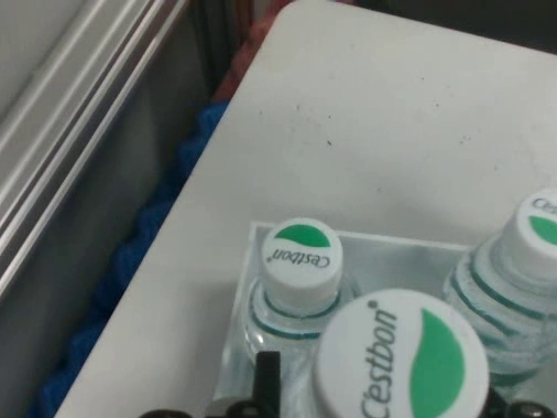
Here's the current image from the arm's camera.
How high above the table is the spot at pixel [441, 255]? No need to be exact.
around 8 centimeters
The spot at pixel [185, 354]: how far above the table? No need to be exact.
around 0 centimeters
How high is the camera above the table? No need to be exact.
around 41 centimeters
